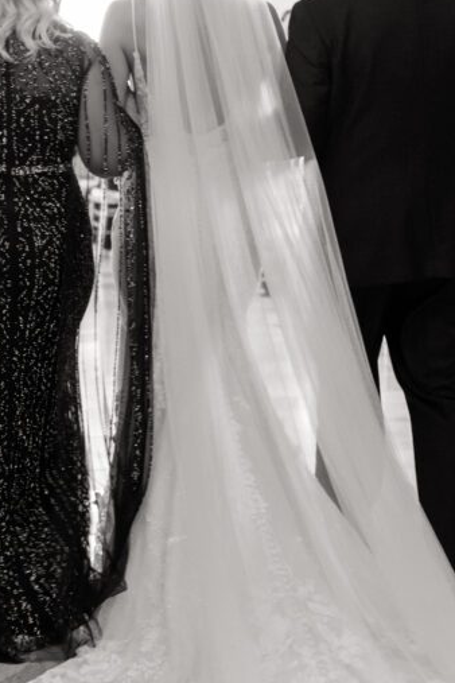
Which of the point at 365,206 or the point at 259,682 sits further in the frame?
the point at 365,206

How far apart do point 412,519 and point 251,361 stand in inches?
17.9

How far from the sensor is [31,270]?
375 centimetres

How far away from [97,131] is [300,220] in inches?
21.1

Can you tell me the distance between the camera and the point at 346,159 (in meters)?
3.79

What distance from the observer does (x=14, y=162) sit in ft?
12.1

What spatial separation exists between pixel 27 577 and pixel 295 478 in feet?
2.51

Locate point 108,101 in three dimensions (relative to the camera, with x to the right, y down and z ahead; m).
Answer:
(-0.26, -0.53, 3.66)

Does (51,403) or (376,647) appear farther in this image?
(51,403)

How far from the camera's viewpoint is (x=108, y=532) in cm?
367

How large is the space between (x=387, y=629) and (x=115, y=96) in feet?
4.26

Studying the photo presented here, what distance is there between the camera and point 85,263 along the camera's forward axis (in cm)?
382

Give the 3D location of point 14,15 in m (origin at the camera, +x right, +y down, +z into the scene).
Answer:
(-0.47, -0.71, 3.61)

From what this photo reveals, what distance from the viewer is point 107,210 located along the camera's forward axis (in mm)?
3793

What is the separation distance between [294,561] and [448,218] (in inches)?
37.7

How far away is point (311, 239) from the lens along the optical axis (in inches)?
137

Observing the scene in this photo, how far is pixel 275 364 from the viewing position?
135 inches

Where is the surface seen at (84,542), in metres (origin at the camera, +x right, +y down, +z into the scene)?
(-0.33, 0.45, 3.81)

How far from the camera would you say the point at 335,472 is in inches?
132

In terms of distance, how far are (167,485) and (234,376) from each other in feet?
0.93
